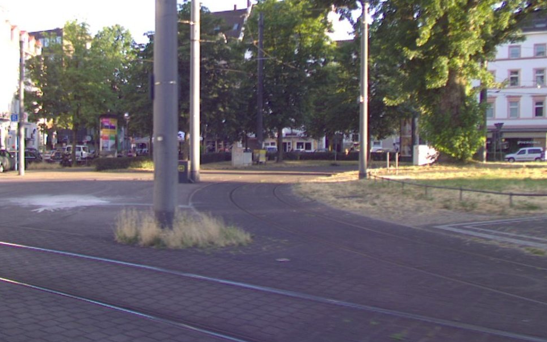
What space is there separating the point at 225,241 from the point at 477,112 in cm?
2309

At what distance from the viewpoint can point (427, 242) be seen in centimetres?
1031

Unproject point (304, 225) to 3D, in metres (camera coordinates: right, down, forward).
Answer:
(0.62, 1.14, 12.58)

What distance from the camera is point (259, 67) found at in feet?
141

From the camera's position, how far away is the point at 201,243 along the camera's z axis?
29.1ft

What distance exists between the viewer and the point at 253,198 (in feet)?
61.1

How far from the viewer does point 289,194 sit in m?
20.4

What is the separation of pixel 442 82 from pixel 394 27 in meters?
4.05

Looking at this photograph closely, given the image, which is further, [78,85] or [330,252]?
[78,85]

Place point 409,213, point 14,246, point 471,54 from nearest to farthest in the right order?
point 14,246 < point 409,213 < point 471,54

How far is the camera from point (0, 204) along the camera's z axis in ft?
46.4

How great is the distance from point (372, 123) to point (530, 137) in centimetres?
3464

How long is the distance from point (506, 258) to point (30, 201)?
38.9 feet

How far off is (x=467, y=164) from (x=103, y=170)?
2078 cm

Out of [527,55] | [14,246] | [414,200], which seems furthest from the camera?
[527,55]

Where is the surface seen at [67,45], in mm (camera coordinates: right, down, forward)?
(-16168, -9619, 42357)

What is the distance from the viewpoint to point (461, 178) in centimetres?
2522

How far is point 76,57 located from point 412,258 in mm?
38611

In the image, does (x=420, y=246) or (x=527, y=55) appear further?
(x=527, y=55)

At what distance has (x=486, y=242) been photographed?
1011 centimetres

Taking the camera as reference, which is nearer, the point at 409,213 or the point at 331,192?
the point at 409,213

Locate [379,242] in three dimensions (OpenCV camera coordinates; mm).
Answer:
(1817, 1226, 10552)

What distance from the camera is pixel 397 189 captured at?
20.1 meters
